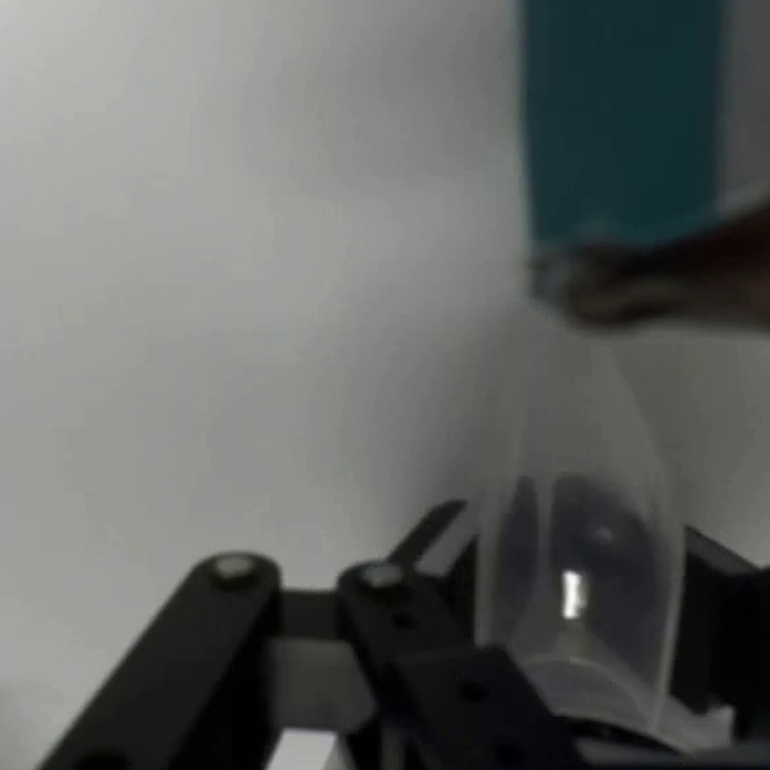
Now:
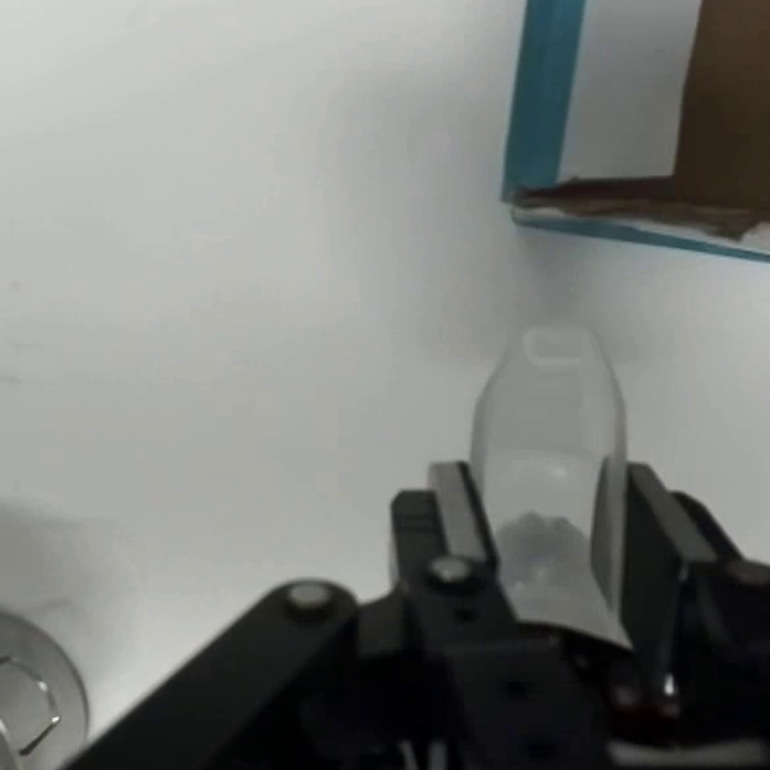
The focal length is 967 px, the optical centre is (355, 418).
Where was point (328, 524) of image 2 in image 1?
hidden
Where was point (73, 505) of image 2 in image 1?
out of view
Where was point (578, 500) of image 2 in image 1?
moved
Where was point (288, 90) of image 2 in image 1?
[191, 4]
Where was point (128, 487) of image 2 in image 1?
[61, 637]
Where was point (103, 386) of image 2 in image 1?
[2, 498]
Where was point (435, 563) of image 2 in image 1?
on the gripper
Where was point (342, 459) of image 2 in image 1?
hidden
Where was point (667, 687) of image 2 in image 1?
on the gripper
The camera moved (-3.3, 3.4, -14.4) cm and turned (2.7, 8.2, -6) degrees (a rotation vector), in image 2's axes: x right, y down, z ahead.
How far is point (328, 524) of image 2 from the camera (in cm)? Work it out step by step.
In image 1: hidden, so can't triangulate
Depth by eye ≈ 38.9 cm
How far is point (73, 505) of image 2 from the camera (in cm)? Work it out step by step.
In image 1: out of view, so can't triangulate
Depth by eye ≈ 40.0 cm
